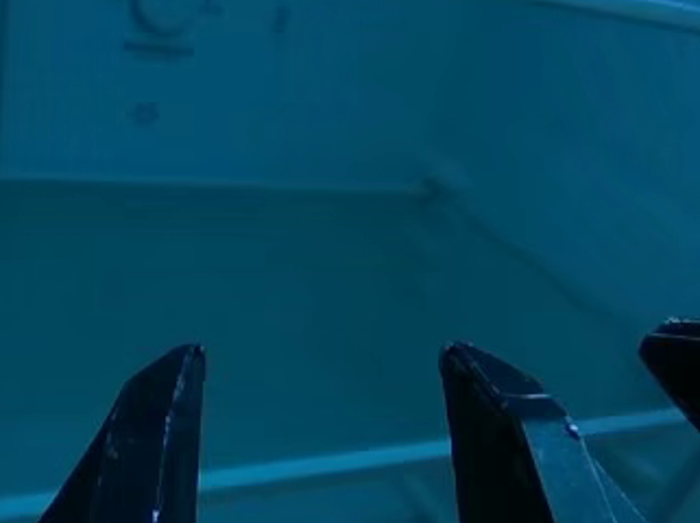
Q: Relative to the camera, is the spot at pixel <29, 164> farther off than the spot at pixel <544, 471>?
A: Yes.
Q: For the log: distance between the spot at pixel <14, 5> and the spot at pixel <544, 471> in centimeters? Leave out the unit.
A: 41.6
Q: depth of the spot at pixel <14, 5>
(Unit: centimeters) Leave out the unit.
A: 42.4
Q: What's the depth to the spot at pixel <493, 410> in centimeters? Leave out the unit.
A: 9.0
Q: How far from the camera would you say the spot at pixel <535, 399> is in centimeters? Leave out the unit.
A: 9.1
